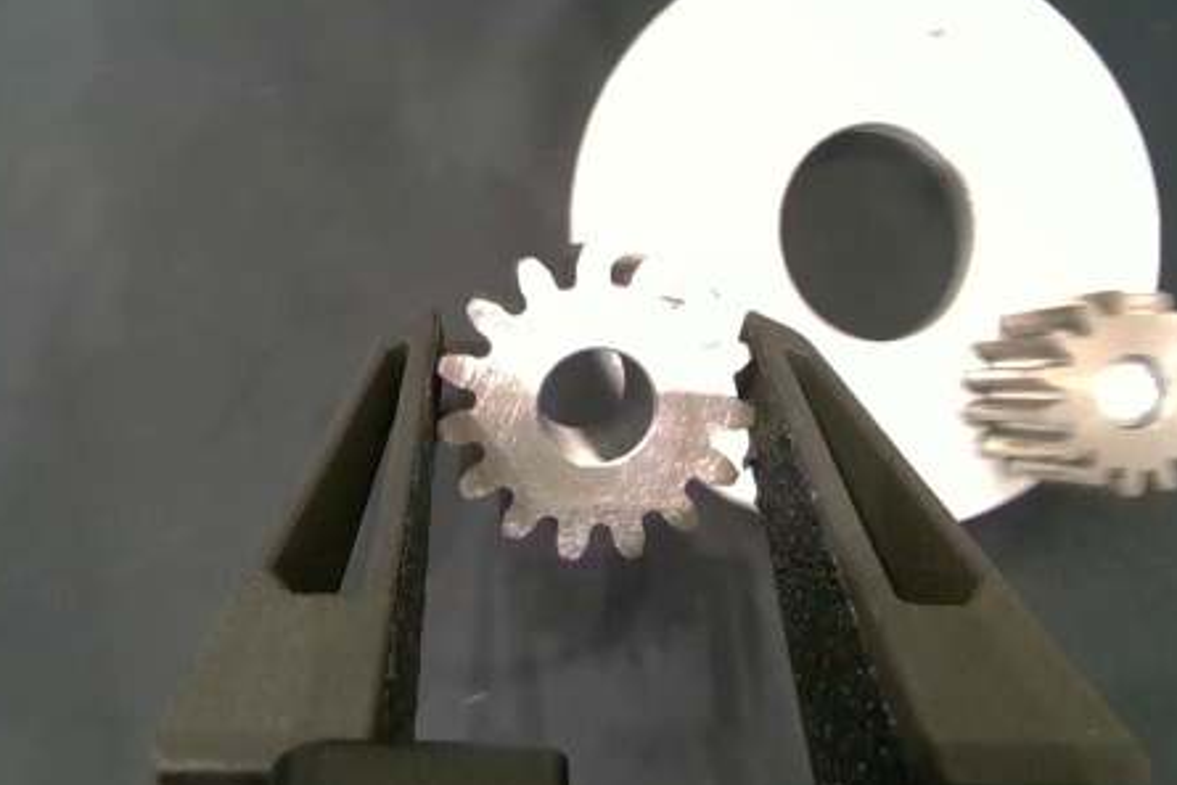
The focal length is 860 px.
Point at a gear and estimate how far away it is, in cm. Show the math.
Location: (1093, 384)
Endpoints: (1095, 486), (1104, 293)
Span in pixels = √((1104 - 1095)² + (486 - 293)²) = 193 px
Physical span ≈ 4.0 cm
Distance = focal length · physical span / span in pixels = 860 · 4.0 / 193 = 17.8 cm
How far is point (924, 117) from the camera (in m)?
0.20
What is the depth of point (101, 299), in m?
0.19
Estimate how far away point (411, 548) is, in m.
0.09
